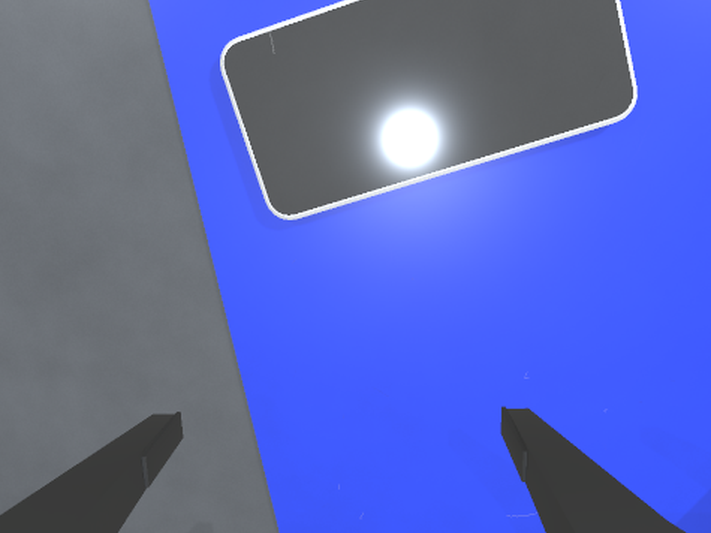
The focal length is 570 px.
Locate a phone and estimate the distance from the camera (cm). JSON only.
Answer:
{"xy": [434, 72], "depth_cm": 21.3}

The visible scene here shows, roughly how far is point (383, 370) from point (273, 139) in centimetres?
10.6

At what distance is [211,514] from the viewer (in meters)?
0.27

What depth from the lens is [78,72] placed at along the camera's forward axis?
0.772 ft

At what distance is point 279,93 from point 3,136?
11.9 cm

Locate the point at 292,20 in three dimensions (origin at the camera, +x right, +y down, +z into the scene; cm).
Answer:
(-2.3, -9.1, 21.5)

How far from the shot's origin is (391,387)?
0.812ft

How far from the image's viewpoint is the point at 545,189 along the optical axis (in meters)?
0.23

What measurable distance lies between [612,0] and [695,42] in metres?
0.04

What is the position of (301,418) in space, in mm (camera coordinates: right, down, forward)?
(-24, 68, 254)

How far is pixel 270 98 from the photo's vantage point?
22.0cm

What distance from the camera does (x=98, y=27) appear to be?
23.1 centimetres

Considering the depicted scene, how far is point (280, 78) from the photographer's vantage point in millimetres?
219

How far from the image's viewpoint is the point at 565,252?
0.754 feet
